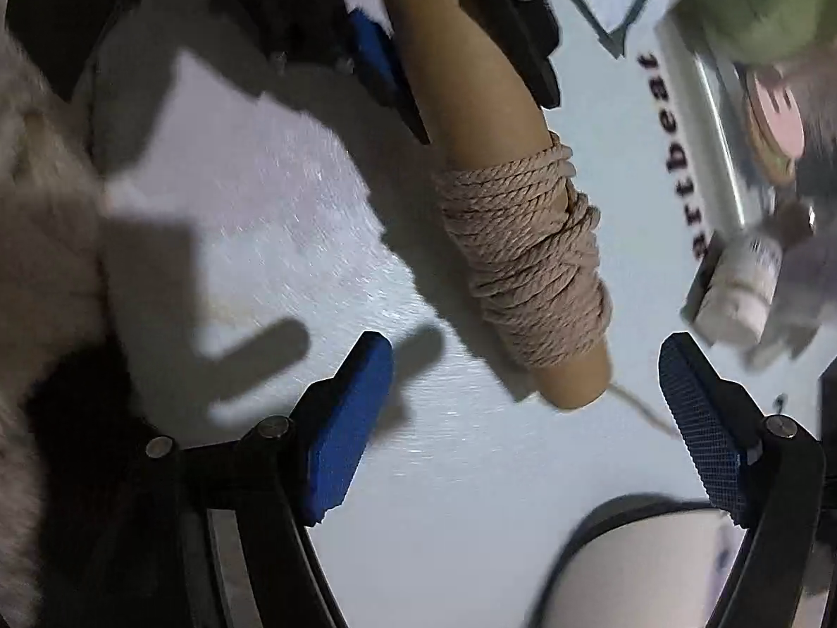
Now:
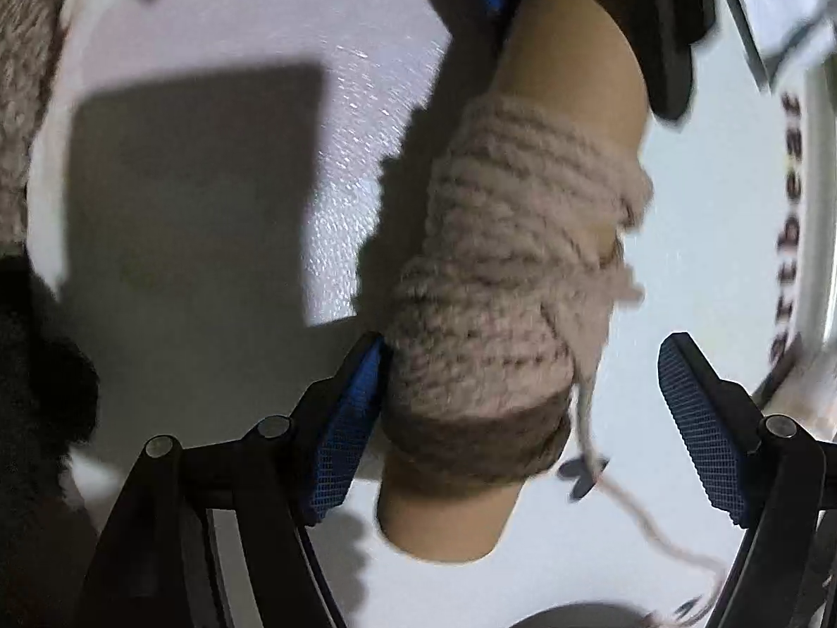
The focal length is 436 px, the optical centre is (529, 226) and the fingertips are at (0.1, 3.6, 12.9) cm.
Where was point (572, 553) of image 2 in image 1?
[598, 450]
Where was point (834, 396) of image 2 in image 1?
[757, 264]
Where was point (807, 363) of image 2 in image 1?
[729, 249]
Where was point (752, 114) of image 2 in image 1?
[617, 80]
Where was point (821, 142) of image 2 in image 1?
[684, 78]
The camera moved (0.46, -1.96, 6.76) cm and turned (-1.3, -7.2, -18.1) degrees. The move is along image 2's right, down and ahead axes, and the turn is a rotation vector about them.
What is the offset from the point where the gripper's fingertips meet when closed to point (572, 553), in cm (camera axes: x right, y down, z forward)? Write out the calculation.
Match in image 1: (598, 450)
Lens distortion: too large to triangulate
Depth by eye ≈ 17.1 cm
Right of the camera ≈ 2.2 cm
Down from the camera ≈ 16.3 cm
From the fingertips = (right, down, depth) − fingertips = (2.2, 16.3, 17.1) − (0.1, 3.6, 12.9) = (2.1, 12.7, 4.2) cm
If I closed now, would that point be between the fingertips? no
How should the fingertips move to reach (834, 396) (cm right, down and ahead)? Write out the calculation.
Match in image 1: (757, 264)
Lens distortion: too large to triangulate
Depth by eye ≈ 19.3 cm
Right of the camera ≈ 17.8 cm
Down from the camera ≈ 9.9 cm
From the fingertips = (right, down, depth) − fingertips = (17.8, 9.9, 19.3) − (0.1, 3.6, 12.9) = (17.7, 6.3, 6.4) cm
If I closed now, would that point be between the fingertips? no
